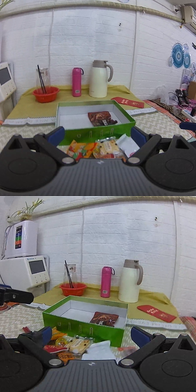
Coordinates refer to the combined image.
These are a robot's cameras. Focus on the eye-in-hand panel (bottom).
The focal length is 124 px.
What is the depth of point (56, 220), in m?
0.830
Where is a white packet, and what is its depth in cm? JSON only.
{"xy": [100, 349], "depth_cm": 29.9}
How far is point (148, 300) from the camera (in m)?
0.758
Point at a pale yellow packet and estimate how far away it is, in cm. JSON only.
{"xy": [79, 344], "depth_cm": 32.2}
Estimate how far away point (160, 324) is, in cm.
46.1
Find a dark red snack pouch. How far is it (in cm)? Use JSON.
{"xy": [105, 318], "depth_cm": 48.9}
